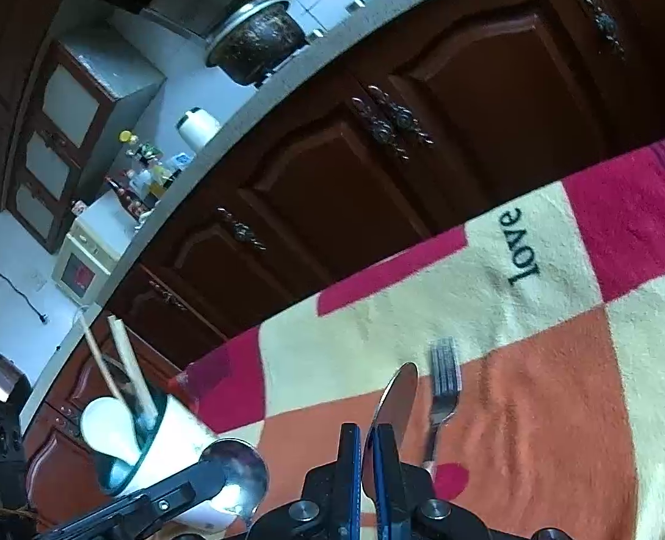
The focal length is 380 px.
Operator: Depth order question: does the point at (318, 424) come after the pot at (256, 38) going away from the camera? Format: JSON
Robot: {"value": false}
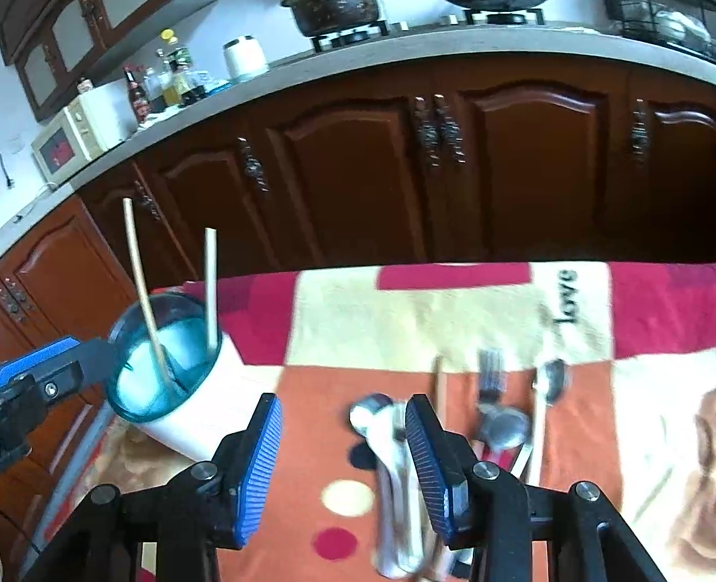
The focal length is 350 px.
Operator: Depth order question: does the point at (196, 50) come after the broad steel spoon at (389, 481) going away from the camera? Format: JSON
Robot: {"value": true}
